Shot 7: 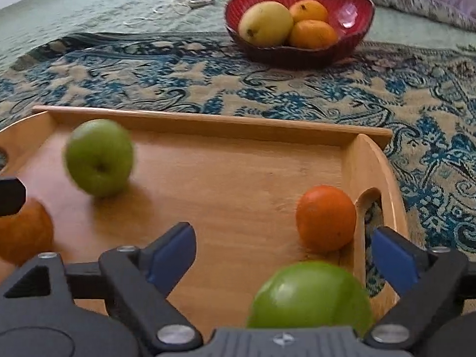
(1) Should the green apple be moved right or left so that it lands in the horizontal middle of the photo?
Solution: Right
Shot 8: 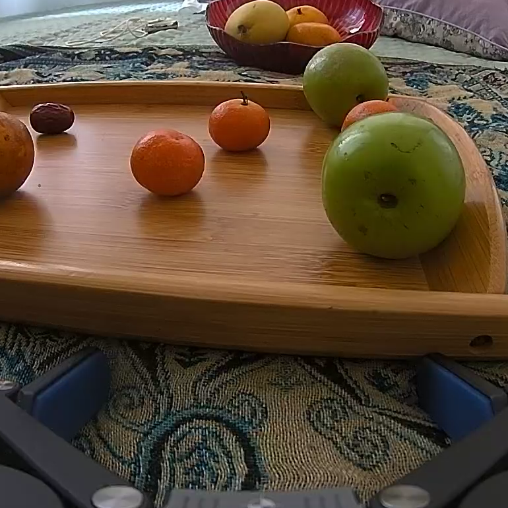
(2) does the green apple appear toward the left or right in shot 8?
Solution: Right
